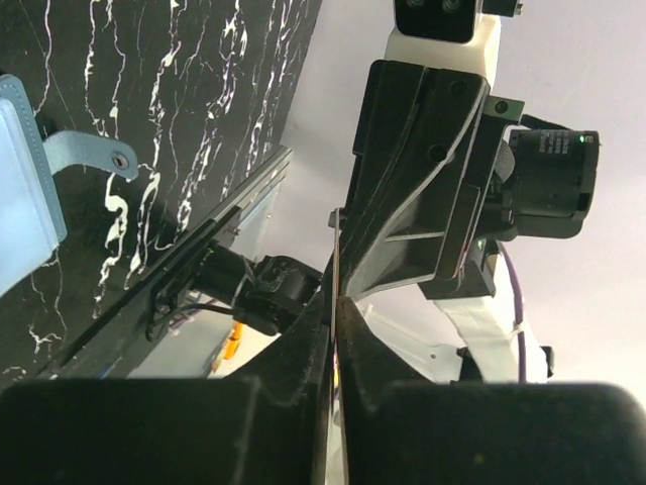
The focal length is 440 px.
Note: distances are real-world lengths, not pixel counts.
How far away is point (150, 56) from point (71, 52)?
0.067 meters

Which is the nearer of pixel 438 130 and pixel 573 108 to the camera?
pixel 438 130

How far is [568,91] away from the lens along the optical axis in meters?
0.571

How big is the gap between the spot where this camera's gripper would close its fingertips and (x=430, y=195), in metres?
0.093

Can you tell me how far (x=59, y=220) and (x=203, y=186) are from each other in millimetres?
215

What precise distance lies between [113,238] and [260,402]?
32.7 centimetres

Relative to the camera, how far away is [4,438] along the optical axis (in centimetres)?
3.1

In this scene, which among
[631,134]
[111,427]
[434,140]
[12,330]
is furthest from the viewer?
[631,134]

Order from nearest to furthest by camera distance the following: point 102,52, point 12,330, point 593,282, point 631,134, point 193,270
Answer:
point 102,52, point 12,330, point 193,270, point 631,134, point 593,282

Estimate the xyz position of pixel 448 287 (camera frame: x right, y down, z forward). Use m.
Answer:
(0.097, 0.035, 0.332)

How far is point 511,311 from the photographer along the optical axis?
1.242 feet

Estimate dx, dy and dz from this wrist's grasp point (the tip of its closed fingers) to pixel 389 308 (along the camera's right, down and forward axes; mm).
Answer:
(118, 101, 642)

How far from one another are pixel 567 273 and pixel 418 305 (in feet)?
0.832

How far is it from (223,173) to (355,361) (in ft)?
1.436

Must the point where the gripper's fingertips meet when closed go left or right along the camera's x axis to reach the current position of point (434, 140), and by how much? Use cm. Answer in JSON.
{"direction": "right", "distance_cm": 4.7}

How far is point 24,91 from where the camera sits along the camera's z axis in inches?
7.55

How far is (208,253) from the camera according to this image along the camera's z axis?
1.719ft

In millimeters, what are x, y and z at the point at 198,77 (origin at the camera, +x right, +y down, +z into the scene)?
(-96, -128, 341)

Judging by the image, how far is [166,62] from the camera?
0.955 feet

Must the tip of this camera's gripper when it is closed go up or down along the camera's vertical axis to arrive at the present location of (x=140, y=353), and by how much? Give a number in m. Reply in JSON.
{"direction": "down", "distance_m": 0.104}

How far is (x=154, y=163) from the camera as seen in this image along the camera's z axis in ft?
1.104

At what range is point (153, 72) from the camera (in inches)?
11.13

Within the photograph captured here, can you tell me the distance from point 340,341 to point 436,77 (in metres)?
0.155

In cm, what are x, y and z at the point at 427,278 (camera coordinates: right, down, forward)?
(5.3, 1.8, 21.7)

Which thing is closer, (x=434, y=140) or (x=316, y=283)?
(x=434, y=140)

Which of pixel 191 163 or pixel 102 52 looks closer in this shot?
pixel 102 52

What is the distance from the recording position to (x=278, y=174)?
74.5cm
